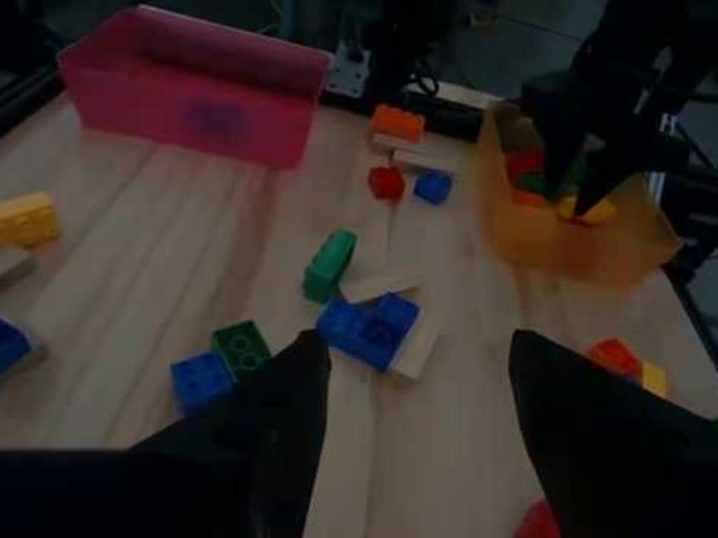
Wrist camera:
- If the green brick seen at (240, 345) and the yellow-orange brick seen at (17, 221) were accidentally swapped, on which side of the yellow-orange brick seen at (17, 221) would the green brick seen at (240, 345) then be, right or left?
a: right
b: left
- b
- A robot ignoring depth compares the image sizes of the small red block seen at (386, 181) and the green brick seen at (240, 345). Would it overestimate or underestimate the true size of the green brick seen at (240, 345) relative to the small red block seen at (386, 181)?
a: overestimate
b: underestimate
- a
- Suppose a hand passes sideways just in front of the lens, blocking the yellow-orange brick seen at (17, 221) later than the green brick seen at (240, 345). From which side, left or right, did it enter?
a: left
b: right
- b
